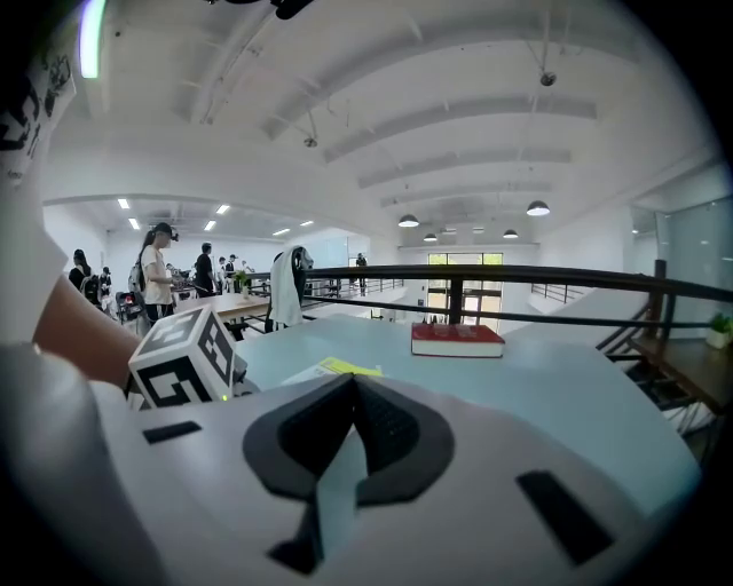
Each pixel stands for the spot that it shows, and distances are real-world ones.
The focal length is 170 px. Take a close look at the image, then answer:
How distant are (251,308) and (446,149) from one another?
4.528m

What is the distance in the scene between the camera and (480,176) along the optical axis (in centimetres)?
340.8

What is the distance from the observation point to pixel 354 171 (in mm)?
3934

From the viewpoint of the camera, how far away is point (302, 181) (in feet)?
11.010

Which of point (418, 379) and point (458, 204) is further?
point (458, 204)

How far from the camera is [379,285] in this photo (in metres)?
5.439

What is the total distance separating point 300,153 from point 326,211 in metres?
1.453

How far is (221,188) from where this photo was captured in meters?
2.241

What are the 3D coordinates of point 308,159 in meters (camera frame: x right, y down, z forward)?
(-1.043, -2.772, 3.071)

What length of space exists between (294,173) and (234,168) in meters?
1.265

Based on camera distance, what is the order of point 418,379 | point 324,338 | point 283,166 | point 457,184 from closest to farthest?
point 418,379
point 324,338
point 283,166
point 457,184

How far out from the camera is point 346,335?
2.100 ft

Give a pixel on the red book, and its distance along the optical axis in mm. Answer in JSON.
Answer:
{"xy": [457, 339], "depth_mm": 436}

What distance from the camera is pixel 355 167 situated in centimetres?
377.7

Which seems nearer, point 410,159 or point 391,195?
point 410,159

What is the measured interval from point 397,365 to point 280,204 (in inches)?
147.59

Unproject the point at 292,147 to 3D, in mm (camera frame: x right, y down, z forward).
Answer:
(-1279, -2812, 2688)

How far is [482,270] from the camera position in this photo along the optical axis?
0.679 m
